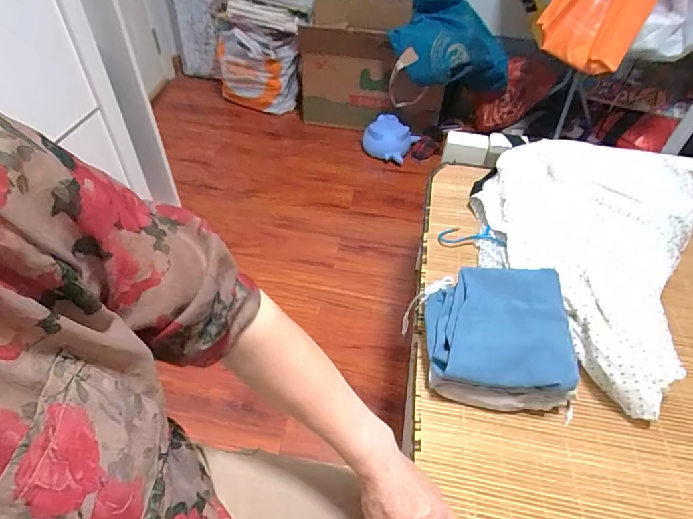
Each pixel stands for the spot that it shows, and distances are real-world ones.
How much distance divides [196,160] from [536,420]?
5.416 feet

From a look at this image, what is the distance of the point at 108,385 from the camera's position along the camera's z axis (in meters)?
0.234

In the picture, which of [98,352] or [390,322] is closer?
[98,352]

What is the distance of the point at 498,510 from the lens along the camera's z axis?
535mm

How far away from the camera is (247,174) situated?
5.597 feet

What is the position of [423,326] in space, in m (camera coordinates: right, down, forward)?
(0.132, 0.116, 0.736)

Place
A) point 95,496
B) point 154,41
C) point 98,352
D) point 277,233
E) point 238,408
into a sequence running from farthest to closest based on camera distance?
1. point 154,41
2. point 277,233
3. point 238,408
4. point 98,352
5. point 95,496

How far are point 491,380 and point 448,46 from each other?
1.237 meters

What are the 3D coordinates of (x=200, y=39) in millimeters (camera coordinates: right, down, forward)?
(-757, -1138, 2204)

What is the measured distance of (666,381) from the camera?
1.986ft

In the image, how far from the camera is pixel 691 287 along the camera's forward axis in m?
0.799

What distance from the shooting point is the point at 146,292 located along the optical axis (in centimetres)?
28.2

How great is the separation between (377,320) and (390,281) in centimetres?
14.4

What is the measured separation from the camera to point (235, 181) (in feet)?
5.679

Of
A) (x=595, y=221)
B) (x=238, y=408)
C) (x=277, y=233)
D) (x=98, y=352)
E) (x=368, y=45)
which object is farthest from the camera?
(x=368, y=45)

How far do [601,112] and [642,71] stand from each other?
20.3 cm

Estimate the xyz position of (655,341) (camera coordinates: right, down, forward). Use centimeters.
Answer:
(47.4, 12.6, 65.4)

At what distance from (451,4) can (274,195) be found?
2.947ft

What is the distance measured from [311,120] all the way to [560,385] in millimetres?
1680

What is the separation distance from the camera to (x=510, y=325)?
0.631 m

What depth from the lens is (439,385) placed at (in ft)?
2.077

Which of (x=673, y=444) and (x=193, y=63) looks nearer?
(x=673, y=444)

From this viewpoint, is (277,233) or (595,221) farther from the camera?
(277,233)
